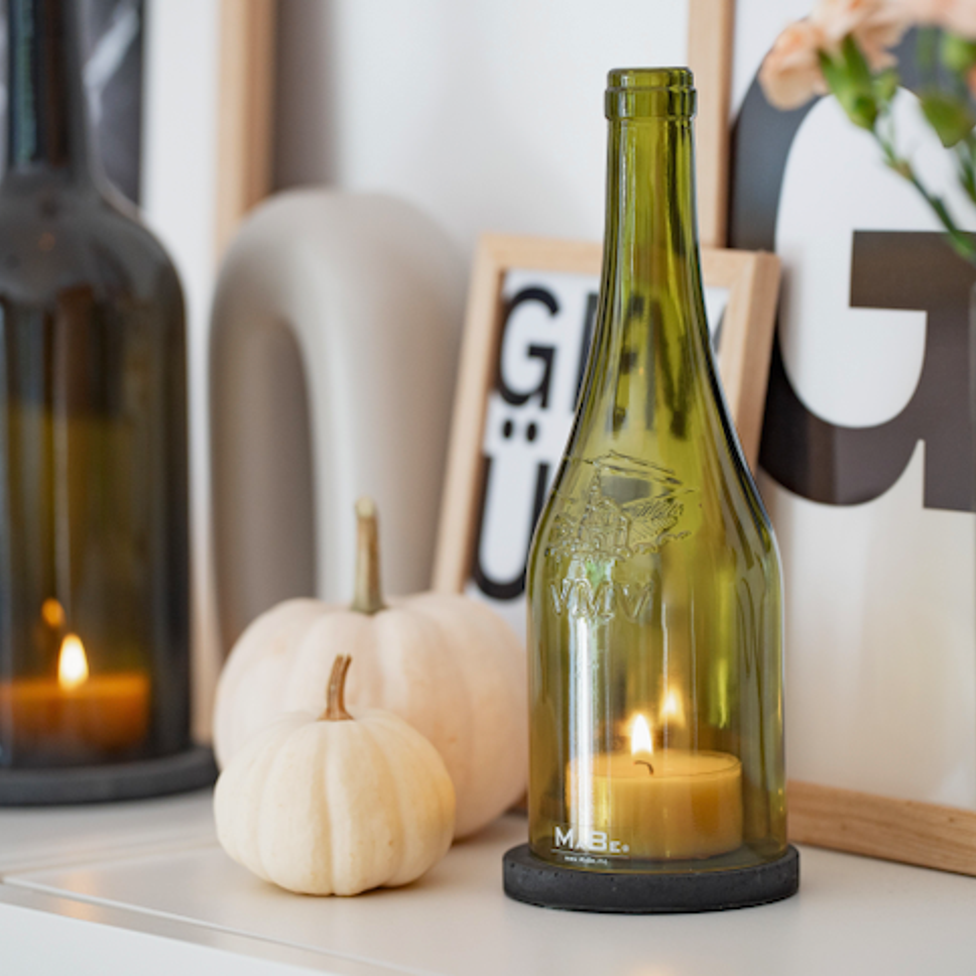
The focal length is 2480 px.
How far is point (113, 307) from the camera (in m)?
0.98
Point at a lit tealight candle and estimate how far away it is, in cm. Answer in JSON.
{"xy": [656, 801], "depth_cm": 79.3}
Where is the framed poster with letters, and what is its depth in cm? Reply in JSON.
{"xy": [547, 390], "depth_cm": 98.8}
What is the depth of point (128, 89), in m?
1.18
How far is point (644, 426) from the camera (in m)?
0.82
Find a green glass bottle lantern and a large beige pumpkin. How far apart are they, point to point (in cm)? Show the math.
Green glass bottle lantern: at (656, 583), depth: about 80.3 cm
Large beige pumpkin: at (392, 674), depth: about 89.0 cm
Gap across the image: about 9.8 cm
Depth gap = 89.0 - 80.3 = 8.7 cm
Distance = sqrt(gap across the image^2 + depth gap^2) = sqrt(9.8^2 + 8.7^2) = 13.1 cm
